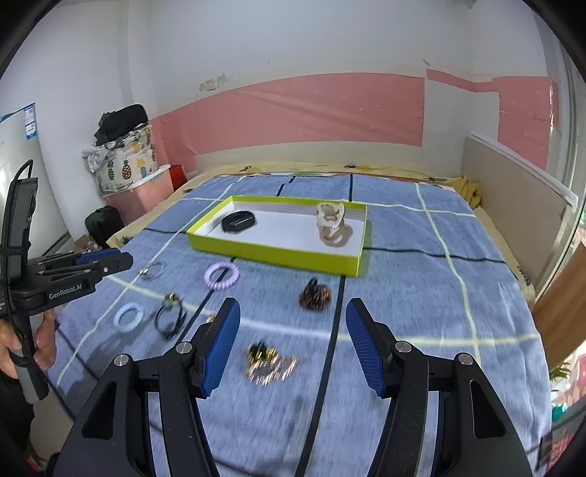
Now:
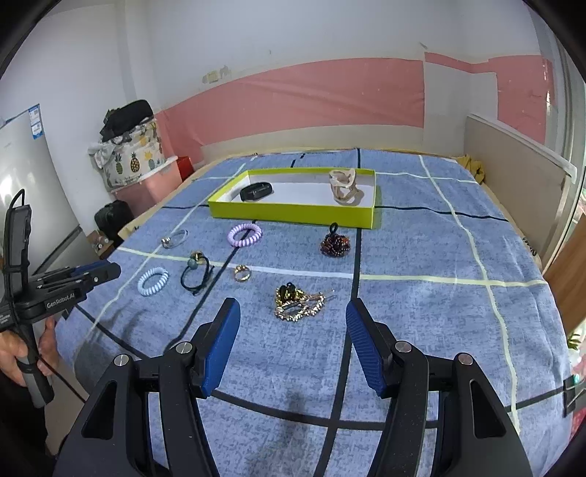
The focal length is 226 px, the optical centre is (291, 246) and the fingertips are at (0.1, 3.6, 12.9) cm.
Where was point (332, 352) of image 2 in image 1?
[299, 420]
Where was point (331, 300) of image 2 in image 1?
[304, 363]
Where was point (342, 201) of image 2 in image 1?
[328, 241]
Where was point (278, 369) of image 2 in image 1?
[245, 432]
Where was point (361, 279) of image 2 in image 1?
[339, 339]
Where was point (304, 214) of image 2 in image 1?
[285, 256]
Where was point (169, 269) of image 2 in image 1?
[145, 307]
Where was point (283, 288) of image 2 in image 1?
[255, 347]
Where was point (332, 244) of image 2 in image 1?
[312, 298]
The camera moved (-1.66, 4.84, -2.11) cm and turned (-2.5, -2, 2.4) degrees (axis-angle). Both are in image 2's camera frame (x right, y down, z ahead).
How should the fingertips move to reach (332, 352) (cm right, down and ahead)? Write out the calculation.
In image 1: (299, 420)
Lens distortion: too large to triangulate
Depth by eye ≈ 17.5 cm
Right of the camera ≈ 3.5 cm
Down from the camera ≈ 8.9 cm
From the fingertips = (right, down, depth) − fingertips = (3.5, 8.9, 17.5) − (0.1, 3.6, 12.9) = (3.4, 5.3, 4.6) cm
If I closed now, would that point be between the fingertips? no
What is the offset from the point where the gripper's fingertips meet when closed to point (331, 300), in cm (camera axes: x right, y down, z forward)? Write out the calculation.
In image 1: (304, 363)
Lens distortion: too large to triangulate
Depth by eye ≈ 21.9 cm
Right of the camera = (x − centre x) × depth ÷ focal length = (331 − 291) × 21.9 ÷ 226 = 3.9 cm
Down from the camera = (y − centre y) × depth ÷ focal length = (300 − 246) × 21.9 ÷ 226 = 5.2 cm
From the fingertips = (right, down, depth) − fingertips = (3.9, 5.2, 21.9) − (0.1, 3.6, 12.9) = (3.8, 1.6, 9.0) cm
If I closed now, would that point be between the fingertips? no
